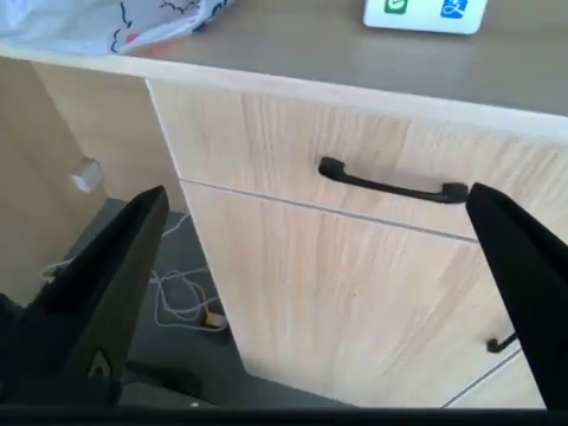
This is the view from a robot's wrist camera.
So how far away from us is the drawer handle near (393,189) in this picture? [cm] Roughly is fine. 34
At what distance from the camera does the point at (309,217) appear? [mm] 423
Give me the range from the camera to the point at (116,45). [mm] 279
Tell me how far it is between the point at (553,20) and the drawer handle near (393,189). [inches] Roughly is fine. 8
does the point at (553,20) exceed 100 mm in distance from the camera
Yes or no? yes
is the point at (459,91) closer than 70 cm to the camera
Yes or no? yes
